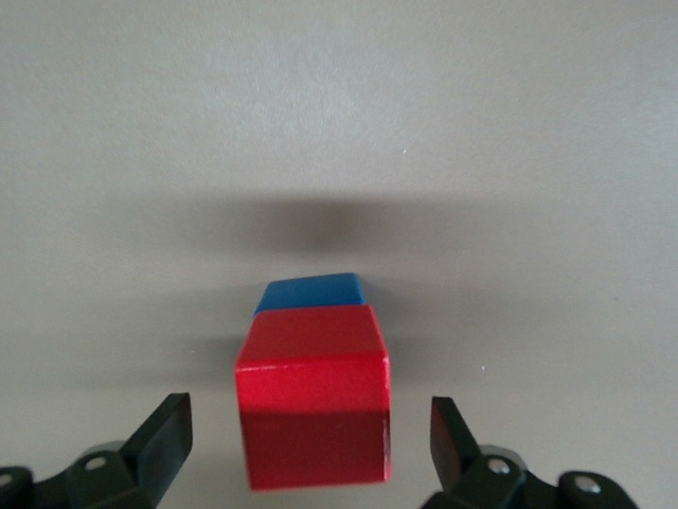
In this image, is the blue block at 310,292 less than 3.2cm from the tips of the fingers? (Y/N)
N

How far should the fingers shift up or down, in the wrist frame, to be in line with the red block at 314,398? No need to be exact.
2cm up

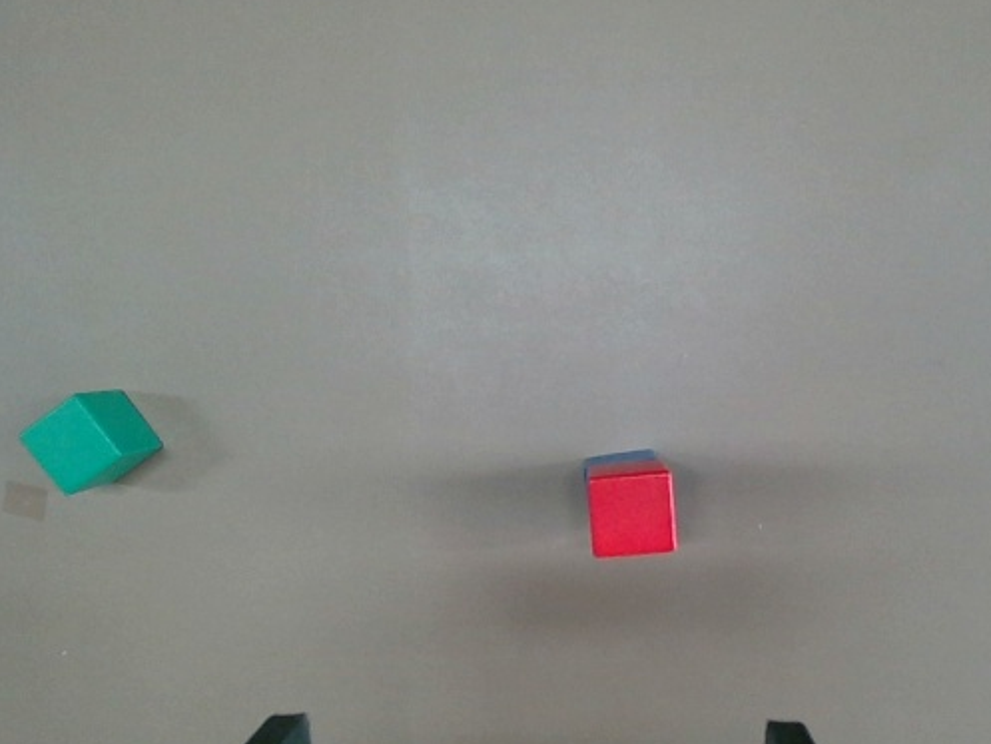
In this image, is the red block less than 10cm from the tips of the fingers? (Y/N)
N

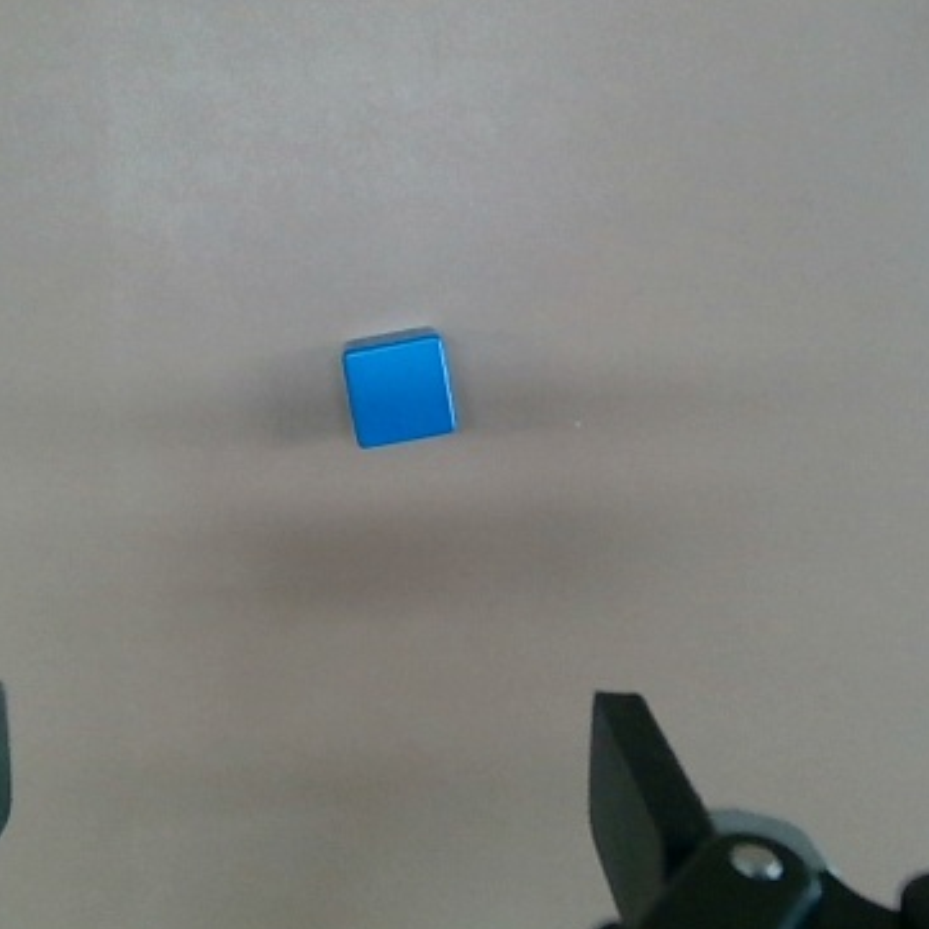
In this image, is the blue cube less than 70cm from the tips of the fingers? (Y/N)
Y

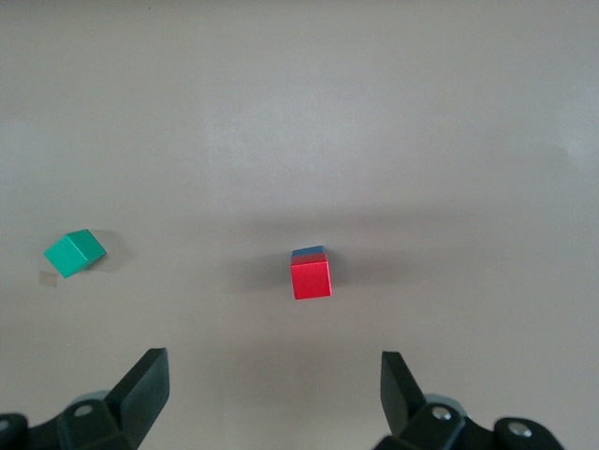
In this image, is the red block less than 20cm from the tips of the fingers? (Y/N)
N

